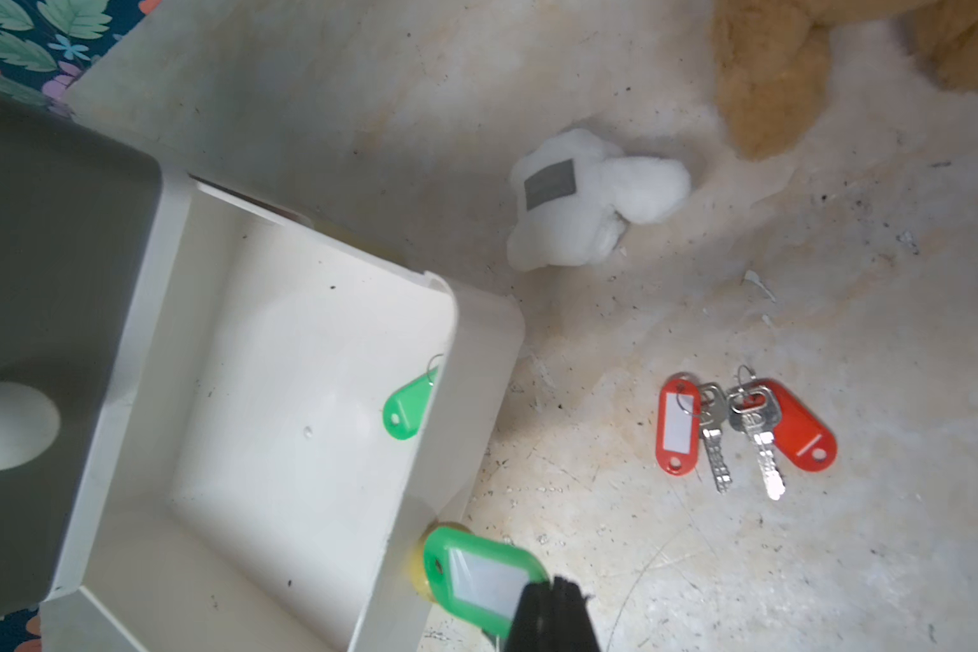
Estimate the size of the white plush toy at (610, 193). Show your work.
Physical size ≈ 8.9 cm
Edge pixels: (518, 203), (691, 185)
Size in the image = √((691 − 518)² + (203 − 185)²) = 174 px
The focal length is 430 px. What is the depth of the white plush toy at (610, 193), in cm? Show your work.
Depth = focal length × physical size ÷ size in the image = 430 × 8.9 ÷ 174 = 22.0 cm
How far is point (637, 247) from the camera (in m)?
0.246
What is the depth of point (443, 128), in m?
0.301
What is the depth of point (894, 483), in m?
0.197
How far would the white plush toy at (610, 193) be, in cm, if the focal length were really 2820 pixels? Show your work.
Depth = focal length × physical size ÷ size in the image = 2820 × 8.9 ÷ 174 = 144.2 cm
